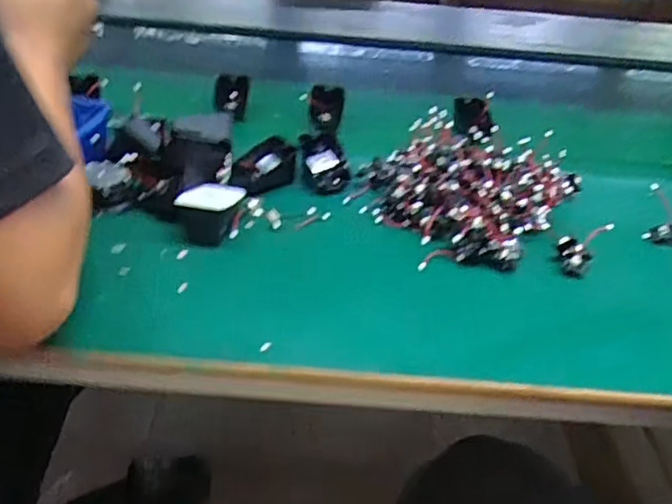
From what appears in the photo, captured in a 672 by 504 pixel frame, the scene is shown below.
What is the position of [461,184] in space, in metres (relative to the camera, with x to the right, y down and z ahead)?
(0.115, -0.062, 0.555)

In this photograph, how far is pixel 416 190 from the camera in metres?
0.56

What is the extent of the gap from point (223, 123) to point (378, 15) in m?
0.65

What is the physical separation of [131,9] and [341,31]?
0.68m

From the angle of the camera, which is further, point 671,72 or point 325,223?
point 671,72

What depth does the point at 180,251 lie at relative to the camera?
501 mm

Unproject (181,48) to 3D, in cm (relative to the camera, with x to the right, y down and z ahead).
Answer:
(-25.1, -32.9, 97.8)

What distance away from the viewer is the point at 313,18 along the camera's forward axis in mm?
1191

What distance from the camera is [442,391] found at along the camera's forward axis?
0.42 meters

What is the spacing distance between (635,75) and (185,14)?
101.5 centimetres

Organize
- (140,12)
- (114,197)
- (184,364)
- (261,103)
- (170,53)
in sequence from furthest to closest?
(140,12) > (170,53) > (261,103) > (114,197) > (184,364)

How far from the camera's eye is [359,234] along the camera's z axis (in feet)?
1.84

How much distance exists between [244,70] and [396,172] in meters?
0.56

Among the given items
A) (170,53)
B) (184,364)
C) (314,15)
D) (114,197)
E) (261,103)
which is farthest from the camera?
(314,15)

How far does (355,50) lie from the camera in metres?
0.99

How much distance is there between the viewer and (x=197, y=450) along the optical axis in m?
1.08

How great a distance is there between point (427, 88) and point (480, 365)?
0.46 metres

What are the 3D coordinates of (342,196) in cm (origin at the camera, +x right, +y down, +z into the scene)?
(0.6, -5.6, 60.1)

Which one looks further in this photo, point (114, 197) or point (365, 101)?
point (365, 101)

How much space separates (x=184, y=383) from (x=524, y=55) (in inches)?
32.77

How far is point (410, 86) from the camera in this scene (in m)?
0.94

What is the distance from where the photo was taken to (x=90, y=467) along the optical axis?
3.305ft

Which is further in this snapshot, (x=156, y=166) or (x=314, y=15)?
(x=314, y=15)
